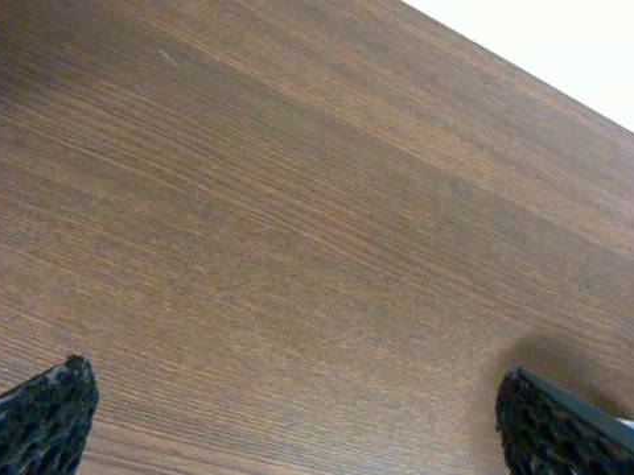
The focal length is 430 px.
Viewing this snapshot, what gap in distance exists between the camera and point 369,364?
0.959 ft

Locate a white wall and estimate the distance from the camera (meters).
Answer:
(621, 66), 0.399 meters

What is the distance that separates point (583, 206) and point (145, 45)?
0.396 metres

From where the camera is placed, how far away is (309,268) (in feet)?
0.970

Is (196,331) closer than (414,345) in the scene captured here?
Yes

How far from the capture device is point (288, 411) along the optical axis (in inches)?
10.50

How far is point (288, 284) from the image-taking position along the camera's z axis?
11.32 inches

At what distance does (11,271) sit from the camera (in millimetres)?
234

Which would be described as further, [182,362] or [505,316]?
[505,316]

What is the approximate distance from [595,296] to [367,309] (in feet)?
0.723

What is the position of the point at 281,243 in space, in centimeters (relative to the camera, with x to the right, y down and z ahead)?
(-2.4, 0.4, 29.3)

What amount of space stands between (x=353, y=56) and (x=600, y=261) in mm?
286

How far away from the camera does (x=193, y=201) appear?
28.0 centimetres

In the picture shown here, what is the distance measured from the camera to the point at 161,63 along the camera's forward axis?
0.297 metres

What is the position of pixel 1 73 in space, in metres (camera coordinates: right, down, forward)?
(-0.196, -0.102, 0.259)

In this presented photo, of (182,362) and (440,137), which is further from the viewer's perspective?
(440,137)

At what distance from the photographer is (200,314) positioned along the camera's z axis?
0.263 meters

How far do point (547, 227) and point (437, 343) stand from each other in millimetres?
157
